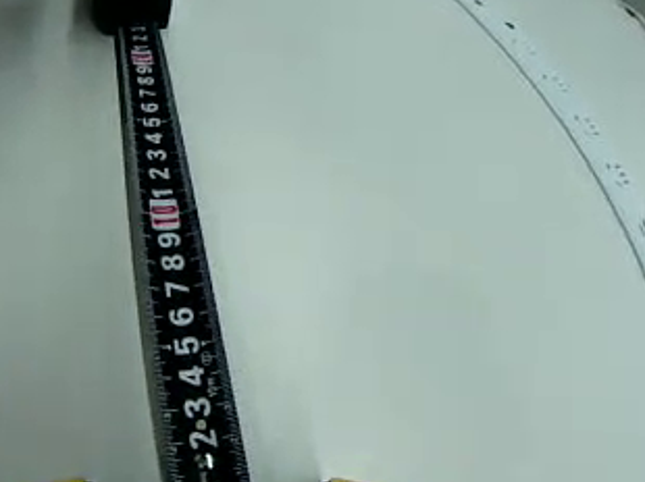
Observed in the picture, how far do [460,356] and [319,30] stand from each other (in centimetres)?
20.5

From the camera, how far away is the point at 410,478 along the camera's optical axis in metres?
0.140

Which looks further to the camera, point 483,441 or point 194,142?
point 194,142

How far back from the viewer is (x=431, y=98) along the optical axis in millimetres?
247

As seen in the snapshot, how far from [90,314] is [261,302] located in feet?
0.205

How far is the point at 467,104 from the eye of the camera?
254 millimetres

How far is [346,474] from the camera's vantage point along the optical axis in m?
0.135

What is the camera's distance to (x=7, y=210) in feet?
0.485

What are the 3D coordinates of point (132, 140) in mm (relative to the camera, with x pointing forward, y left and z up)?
(168, 77, 44)

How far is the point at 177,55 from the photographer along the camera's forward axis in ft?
0.710

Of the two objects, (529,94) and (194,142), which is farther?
(529,94)

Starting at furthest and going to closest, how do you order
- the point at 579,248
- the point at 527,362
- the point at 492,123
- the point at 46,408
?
the point at 492,123, the point at 579,248, the point at 527,362, the point at 46,408

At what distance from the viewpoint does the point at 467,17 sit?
1.073 ft

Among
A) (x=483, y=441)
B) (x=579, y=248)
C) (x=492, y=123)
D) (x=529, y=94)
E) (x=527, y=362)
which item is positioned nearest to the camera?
(x=483, y=441)

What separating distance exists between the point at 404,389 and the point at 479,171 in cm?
12.7

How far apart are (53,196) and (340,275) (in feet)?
0.402

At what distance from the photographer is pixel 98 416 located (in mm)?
122

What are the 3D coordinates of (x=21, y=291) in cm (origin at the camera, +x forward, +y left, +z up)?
(13.4, 11.0, -1.8)

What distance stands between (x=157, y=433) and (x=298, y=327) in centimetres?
6.2

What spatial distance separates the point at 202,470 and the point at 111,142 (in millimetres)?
144

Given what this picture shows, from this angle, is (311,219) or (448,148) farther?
(448,148)

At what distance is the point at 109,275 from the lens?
0.483 ft

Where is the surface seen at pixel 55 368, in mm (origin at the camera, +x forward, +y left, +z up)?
(125, 90, -44)
